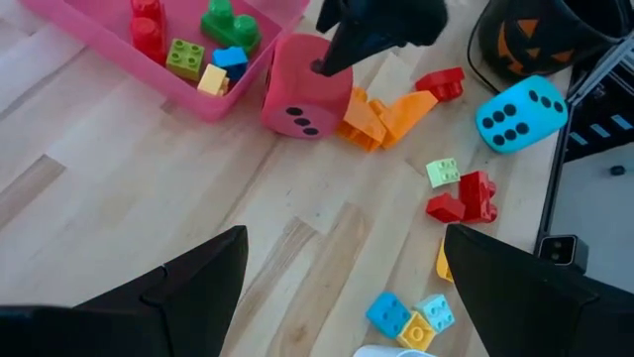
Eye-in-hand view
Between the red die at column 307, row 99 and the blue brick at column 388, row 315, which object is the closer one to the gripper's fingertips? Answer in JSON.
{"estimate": "red die"}
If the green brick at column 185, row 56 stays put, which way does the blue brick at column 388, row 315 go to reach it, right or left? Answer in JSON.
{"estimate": "left"}
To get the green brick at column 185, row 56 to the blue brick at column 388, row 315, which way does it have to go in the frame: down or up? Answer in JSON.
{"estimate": "down"}
